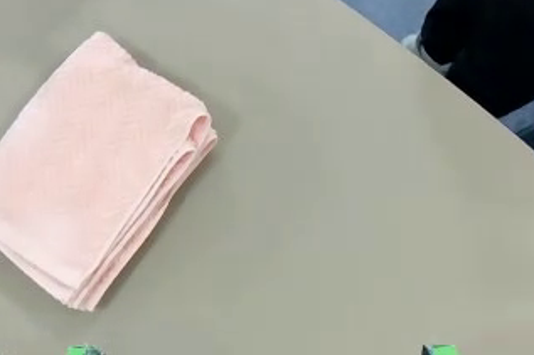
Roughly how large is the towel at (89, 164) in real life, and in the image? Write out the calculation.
True size ≈ 25.0 cm
Endpoints: (17, 263), (156, 76)
Apparent size = sqrt((156 - 17)^2 + (263 - 76)^2) = 233 px
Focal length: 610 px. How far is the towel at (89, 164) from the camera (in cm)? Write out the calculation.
Distance = focal length * true size / apparent size = 610 * 25.0 / 233 = 65.5 cm
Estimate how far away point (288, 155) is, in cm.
69.8
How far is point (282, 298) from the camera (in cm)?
66.9
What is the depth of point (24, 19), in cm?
73.9
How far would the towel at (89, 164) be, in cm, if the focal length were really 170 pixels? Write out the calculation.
Distance = focal length * true size / apparent size = 170 * 25.0 / 233 = 18.2 cm
